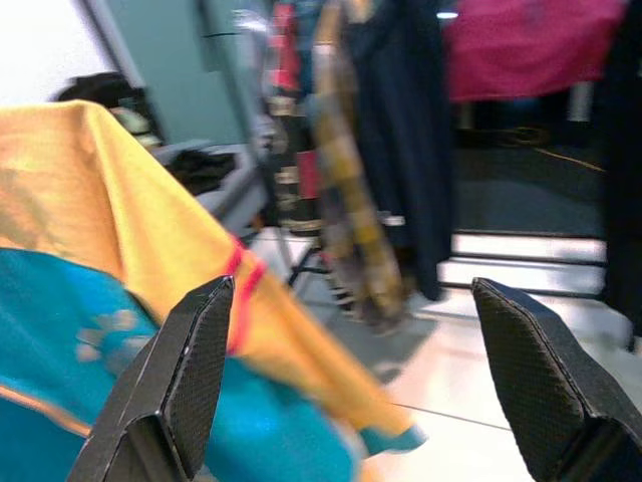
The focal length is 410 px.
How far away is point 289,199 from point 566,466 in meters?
0.657

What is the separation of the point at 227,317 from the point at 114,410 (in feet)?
0.122

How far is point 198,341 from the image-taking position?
0.083 m

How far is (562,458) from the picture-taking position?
7.2 centimetres

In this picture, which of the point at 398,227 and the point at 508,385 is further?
the point at 398,227

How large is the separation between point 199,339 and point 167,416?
17mm

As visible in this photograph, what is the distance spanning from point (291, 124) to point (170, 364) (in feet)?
1.978

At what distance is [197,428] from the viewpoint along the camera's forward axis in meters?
0.079

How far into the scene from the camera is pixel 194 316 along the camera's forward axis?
0.085m

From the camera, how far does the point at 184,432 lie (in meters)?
0.073

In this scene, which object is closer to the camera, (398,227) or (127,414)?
(127,414)

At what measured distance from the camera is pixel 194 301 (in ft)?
0.291

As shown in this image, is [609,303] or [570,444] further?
[609,303]

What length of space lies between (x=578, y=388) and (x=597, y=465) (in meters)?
0.012

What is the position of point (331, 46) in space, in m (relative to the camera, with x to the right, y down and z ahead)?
(0.011, -0.281, 0.610)

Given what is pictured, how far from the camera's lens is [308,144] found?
657 millimetres

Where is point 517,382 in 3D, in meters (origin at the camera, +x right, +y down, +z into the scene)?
(0.041, 0.031, 0.087)

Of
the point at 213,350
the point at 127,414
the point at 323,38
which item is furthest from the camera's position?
the point at 323,38

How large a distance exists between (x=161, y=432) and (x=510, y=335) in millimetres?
74

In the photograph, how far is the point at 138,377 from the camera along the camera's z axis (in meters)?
0.073

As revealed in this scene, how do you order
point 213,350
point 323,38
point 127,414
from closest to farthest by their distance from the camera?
point 127,414
point 213,350
point 323,38

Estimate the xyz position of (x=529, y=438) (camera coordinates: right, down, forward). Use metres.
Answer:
(0.041, 0.041, 0.083)

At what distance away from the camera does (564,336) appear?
0.261ft
